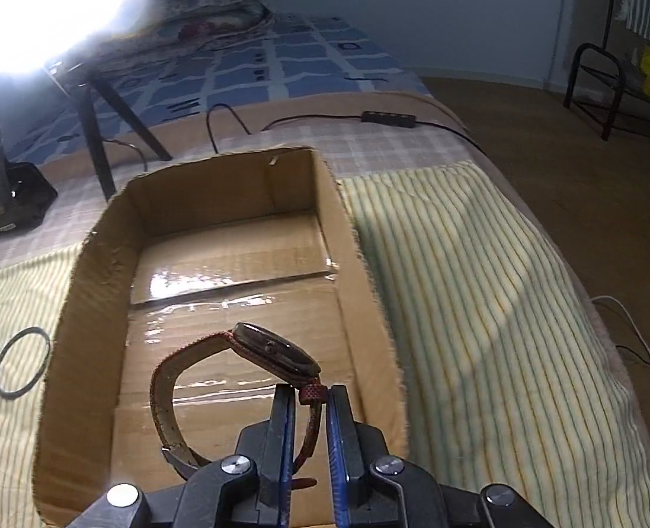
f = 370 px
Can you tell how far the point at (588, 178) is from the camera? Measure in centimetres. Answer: The z-distance from the camera to the point at (588, 178) is 98.4 centimeters.
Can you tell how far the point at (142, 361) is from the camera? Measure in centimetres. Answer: The z-distance from the camera to the point at (142, 361) is 21.7 centimeters.
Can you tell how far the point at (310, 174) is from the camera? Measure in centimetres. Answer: The z-distance from the camera to the point at (310, 174) is 28.8 centimeters.
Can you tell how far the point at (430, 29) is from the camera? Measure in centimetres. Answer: The z-distance from the camera to the point at (430, 29) is 139.9 centimeters.
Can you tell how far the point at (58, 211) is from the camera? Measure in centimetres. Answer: The z-distance from the camera to the point at (58, 211) is 37.2 centimeters.
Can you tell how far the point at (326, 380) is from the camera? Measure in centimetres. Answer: The z-distance from the camera to the point at (326, 380) is 20.8 centimeters.
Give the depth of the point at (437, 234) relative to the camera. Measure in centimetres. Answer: The picture puts the point at (437, 234) at a depth of 28.5 centimeters.
